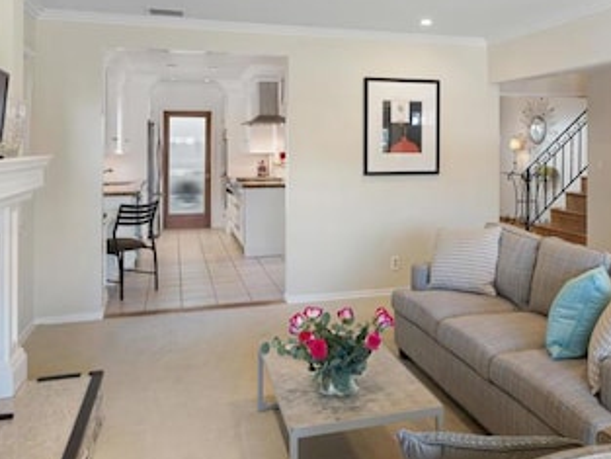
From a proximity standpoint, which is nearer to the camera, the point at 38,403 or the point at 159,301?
the point at 38,403

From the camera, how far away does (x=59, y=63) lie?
550cm

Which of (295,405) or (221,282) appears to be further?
(221,282)

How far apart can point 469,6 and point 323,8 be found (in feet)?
3.77

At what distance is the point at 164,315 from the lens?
581 centimetres

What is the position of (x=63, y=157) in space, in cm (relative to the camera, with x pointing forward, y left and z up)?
(556, 197, 59)

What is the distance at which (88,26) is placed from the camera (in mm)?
5516

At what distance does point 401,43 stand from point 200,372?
367 cm

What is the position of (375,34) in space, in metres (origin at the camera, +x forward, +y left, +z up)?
(6.05, -0.68, 1.84)

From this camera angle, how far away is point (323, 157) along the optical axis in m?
6.09

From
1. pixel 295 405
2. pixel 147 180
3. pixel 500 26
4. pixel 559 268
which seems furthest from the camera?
pixel 147 180

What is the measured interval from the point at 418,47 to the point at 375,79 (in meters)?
0.55

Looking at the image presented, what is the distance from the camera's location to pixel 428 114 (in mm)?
6270

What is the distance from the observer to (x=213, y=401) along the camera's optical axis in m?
3.80

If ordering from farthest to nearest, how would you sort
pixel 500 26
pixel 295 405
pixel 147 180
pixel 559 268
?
pixel 147 180, pixel 500 26, pixel 559 268, pixel 295 405

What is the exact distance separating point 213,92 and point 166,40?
6156 mm

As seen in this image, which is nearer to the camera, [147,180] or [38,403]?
[38,403]

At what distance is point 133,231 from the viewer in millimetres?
8628

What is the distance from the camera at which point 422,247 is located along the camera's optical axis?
6.37 m

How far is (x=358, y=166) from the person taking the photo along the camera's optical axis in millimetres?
6187

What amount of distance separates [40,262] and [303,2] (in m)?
3.00

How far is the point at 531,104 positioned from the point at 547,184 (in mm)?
1808

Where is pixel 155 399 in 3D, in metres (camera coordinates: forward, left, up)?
(3.86, 0.86, -0.99)
